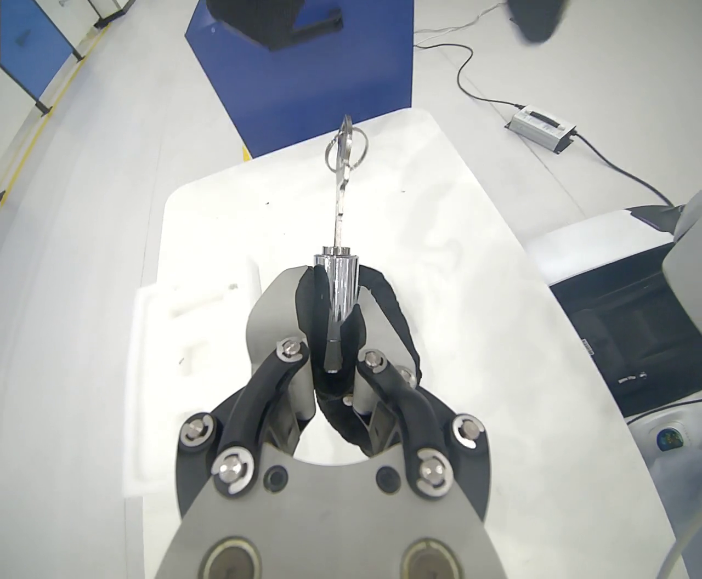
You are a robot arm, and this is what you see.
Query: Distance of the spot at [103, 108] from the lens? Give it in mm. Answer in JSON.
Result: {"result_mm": 2306}
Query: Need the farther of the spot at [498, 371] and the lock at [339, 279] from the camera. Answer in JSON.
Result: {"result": "spot at [498, 371]"}
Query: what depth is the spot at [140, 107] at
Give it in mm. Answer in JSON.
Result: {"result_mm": 2107}
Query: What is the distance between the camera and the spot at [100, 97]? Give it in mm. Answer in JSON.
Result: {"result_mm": 2444}
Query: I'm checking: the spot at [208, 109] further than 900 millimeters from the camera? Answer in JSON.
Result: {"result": true}
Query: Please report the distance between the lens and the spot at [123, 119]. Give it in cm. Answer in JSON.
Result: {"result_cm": 208.5}
